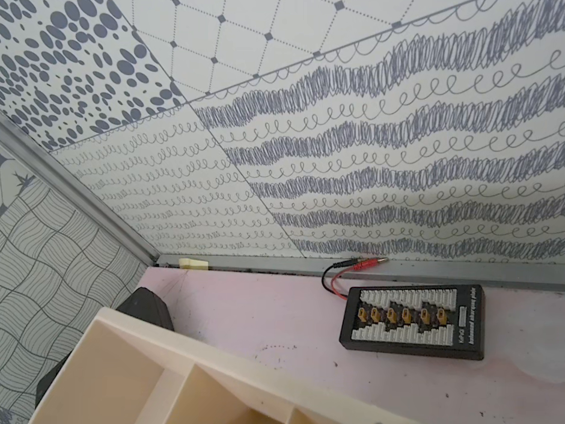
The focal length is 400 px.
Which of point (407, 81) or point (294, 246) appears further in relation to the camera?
point (294, 246)

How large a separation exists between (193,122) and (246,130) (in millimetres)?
68

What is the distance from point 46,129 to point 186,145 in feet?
0.901

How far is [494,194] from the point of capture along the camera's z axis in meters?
0.375

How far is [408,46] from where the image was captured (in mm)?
305

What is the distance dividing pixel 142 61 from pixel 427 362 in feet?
1.339

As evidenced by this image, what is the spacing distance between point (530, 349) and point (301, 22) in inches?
12.88

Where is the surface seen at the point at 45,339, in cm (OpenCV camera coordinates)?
(-41.7, 20.9, 68.5)

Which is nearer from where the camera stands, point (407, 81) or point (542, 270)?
point (407, 81)

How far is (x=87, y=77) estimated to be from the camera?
0.485 m

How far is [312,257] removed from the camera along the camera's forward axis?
0.592 m

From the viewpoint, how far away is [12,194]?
0.664m

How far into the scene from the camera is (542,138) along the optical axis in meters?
0.318

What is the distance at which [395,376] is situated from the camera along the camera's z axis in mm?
406

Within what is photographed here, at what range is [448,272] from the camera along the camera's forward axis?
18.26 inches

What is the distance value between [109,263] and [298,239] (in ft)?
1.408

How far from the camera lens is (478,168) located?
361mm

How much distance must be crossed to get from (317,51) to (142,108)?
0.248 m

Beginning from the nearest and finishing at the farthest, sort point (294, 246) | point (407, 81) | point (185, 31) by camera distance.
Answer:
point (407, 81)
point (185, 31)
point (294, 246)

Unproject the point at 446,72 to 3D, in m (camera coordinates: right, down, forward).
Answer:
(0.121, -0.096, 0.308)

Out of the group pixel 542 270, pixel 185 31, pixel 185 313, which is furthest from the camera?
pixel 185 313

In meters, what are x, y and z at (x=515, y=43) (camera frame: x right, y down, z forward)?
(0.153, -0.103, 0.276)
